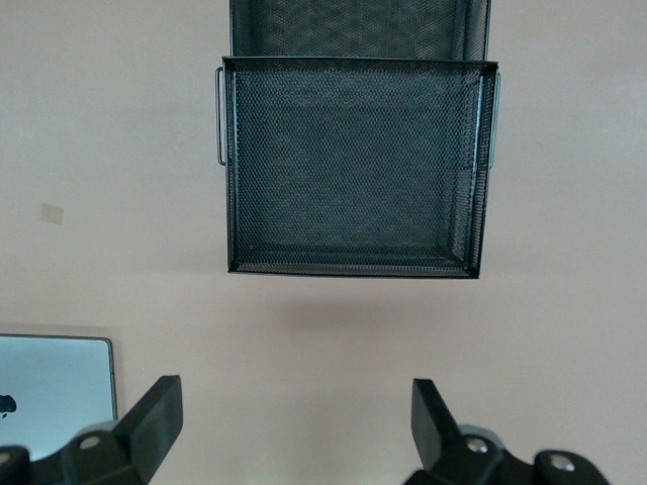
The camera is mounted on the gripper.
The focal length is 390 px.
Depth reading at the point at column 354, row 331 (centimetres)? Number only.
55.3
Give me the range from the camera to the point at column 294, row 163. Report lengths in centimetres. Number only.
51.1
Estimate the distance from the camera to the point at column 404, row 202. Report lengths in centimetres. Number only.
51.7
